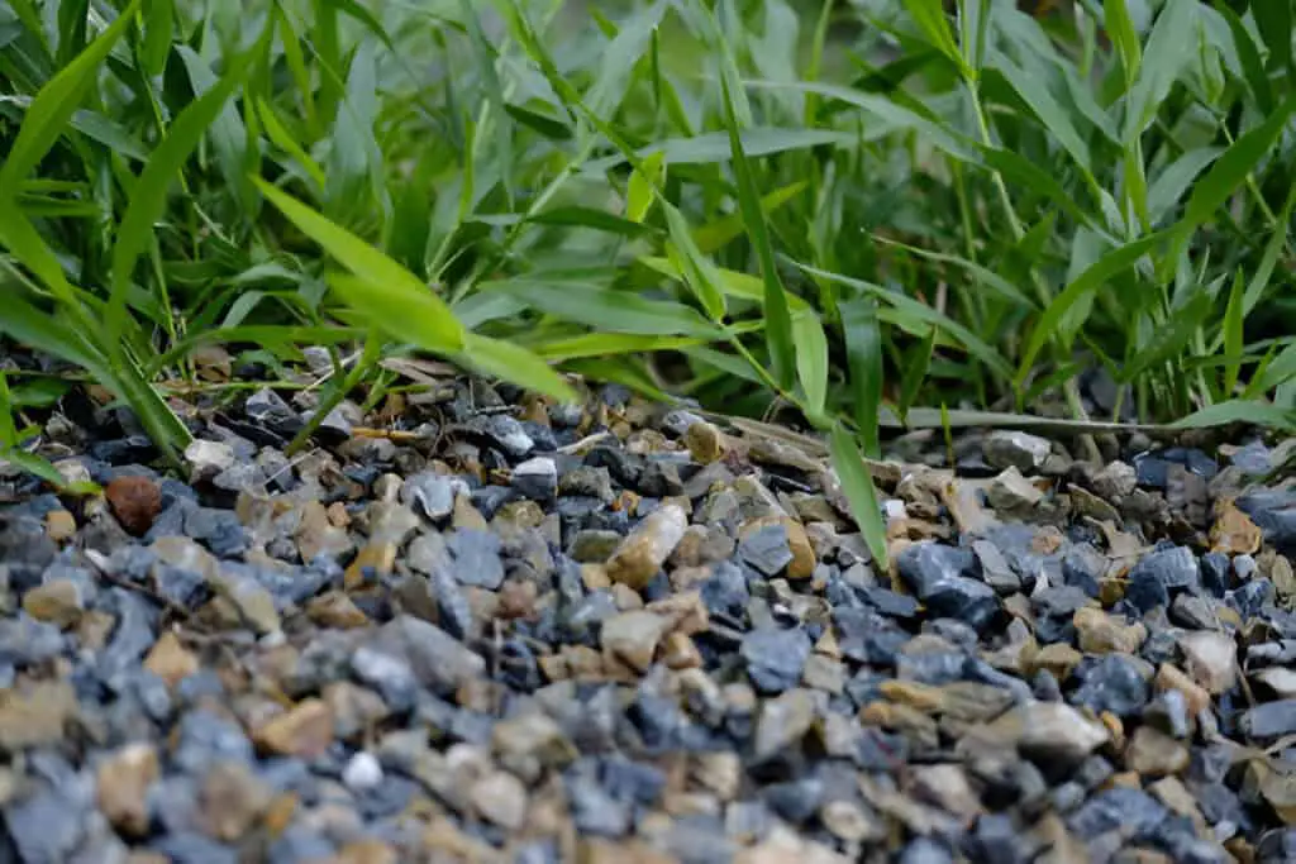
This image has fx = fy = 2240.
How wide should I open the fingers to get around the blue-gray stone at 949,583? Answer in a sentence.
The blue-gray stone at 949,583 is approximately 15 mm in width.
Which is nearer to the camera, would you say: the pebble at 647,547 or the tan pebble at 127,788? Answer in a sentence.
Of the pebble at 647,547 and the tan pebble at 127,788, the shallower in depth is the tan pebble.
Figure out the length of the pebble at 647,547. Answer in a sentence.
The span of the pebble at 647,547 along its longest direction is 20 mm.
